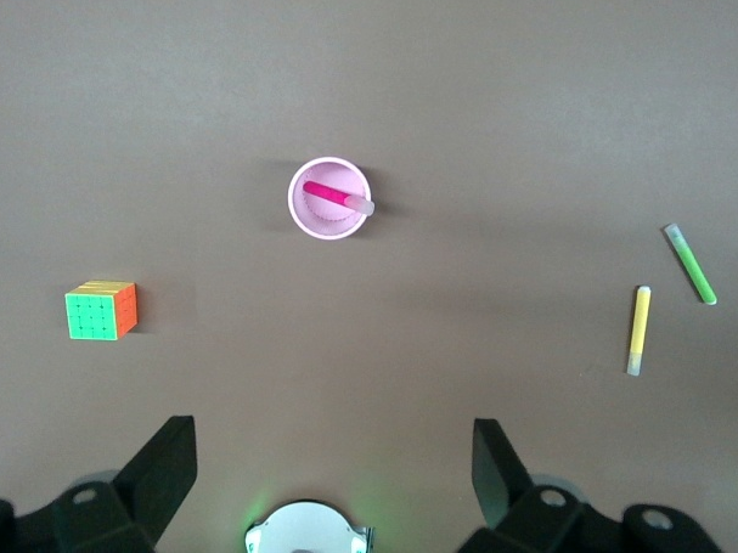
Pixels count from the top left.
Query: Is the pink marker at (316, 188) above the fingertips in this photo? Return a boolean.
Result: True
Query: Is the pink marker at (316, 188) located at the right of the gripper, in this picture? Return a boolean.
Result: False
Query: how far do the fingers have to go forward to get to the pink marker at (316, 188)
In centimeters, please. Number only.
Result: 41.8
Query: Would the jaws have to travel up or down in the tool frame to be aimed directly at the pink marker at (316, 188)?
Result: up
